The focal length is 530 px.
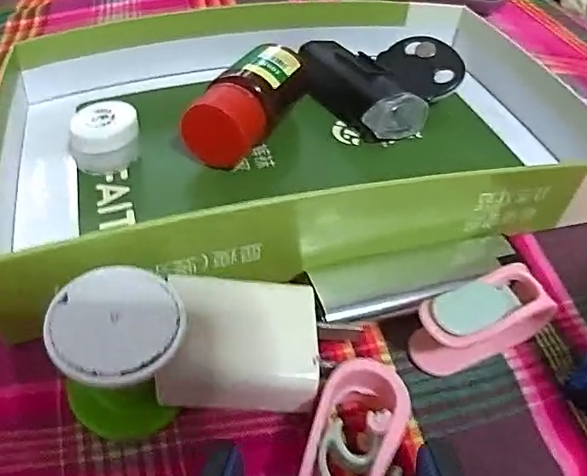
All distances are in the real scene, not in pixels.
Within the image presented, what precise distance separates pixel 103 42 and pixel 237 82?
8.5cm

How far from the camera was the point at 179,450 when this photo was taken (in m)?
0.12

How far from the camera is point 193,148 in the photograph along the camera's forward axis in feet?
0.64

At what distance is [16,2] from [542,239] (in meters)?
0.40

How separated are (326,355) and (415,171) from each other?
0.316 ft

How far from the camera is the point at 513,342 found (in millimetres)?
154

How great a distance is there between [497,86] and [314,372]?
209mm

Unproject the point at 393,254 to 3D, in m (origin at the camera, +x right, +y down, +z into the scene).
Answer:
(0.032, 0.005, 0.166)

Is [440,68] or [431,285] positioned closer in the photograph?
[431,285]

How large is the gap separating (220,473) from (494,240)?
12.2cm

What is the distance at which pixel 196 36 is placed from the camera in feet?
0.79

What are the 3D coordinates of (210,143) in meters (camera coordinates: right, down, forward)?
(-0.031, -0.035, 0.191)

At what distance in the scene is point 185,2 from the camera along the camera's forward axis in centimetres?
33.0

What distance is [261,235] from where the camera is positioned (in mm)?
143

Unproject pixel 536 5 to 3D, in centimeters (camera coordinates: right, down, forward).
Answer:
(22.5, -23.3, 43.4)

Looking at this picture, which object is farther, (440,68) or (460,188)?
(440,68)

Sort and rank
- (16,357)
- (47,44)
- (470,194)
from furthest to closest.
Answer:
1. (47,44)
2. (470,194)
3. (16,357)

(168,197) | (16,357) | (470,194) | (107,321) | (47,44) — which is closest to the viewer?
(107,321)

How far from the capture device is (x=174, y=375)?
118 mm

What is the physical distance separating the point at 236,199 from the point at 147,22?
0.11 metres

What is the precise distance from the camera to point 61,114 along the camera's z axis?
225mm

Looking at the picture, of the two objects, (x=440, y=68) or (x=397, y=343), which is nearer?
(x=397, y=343)

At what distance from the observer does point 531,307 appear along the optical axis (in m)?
0.14
